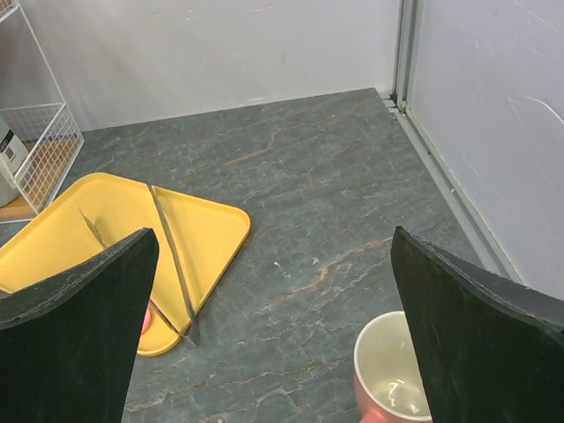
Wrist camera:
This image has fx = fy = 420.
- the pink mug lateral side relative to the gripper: Right
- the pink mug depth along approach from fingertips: 0.032 meters
